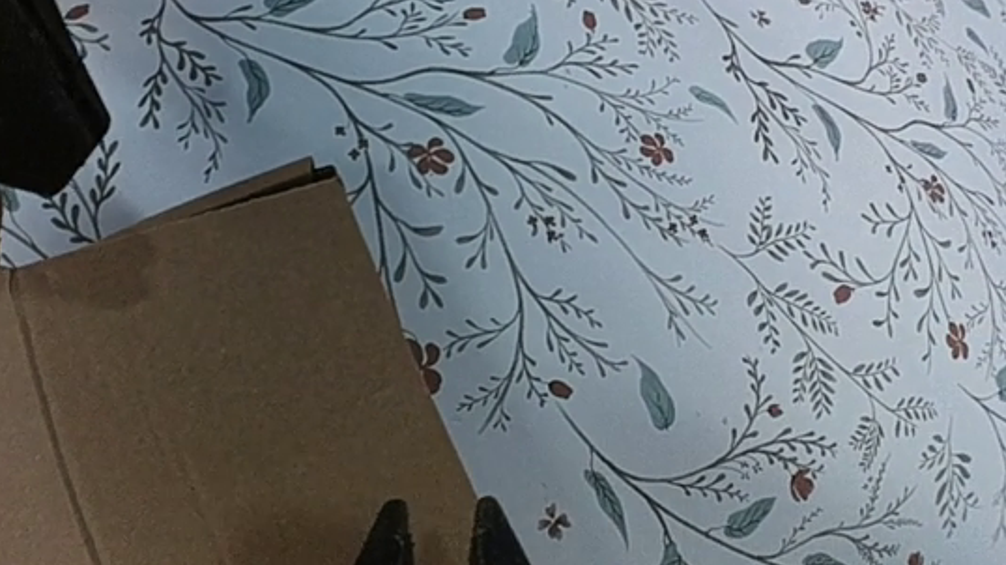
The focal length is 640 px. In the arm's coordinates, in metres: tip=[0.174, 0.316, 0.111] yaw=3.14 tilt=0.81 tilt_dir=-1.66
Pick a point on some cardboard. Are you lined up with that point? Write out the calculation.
Cardboard: pixel (152, 431)
Going straight down, the gripper lands at: (421, 497)
Gap right in the picture ≈ -0.061 m
Gap up in the picture ≈ 0.013 m
Picture right, in the arm's axes = (cos(yaw), sin(yaw)) = (cos(3.14), sin(3.14)) = (-1.000, 0.002)
Picture up, in the arm's axes = (-sin(yaw), cos(yaw)) = (-0.002, -1.000)
Move = gap right · picture right + gap up · picture up = -0.061 · (-1.000, 0.002) + 0.013 · (-0.002, -1.000) = (0.061, -0.013) m
New position = tip + move = (0.174, 0.316) + (0.061, -0.013) = (0.235, 0.303) m
Distance to move = √(0.061² + (-0.013)²) = 0.062 m
Lined up (within 0.02 m)? 0.062 ≥ 0.02, so no
